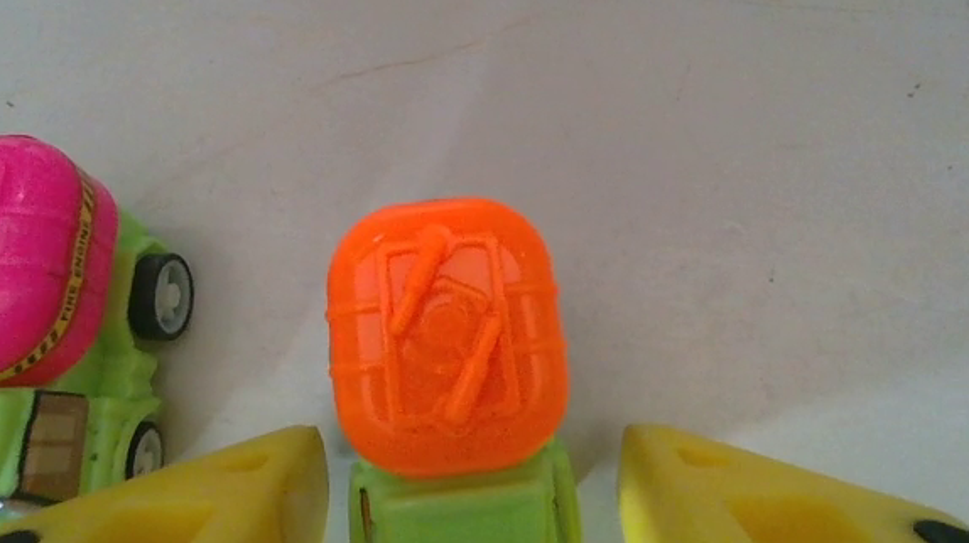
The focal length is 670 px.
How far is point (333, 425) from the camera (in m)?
0.099
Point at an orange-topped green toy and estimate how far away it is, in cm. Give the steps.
Pixel: (448, 381)
Endpoints: (336, 416), (568, 389)
Span in the image = √((568 − 336)² + (416 − 389)²) = 234 px
True span ≈ 2.4 cm
Depth = focal length × true span ÷ span in the image = 670 × 2.4 ÷ 234 = 6.9 cm
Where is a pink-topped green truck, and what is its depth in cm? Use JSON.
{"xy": [12, 314], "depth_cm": 7.1}
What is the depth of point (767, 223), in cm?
10.7
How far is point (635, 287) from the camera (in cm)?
10.4
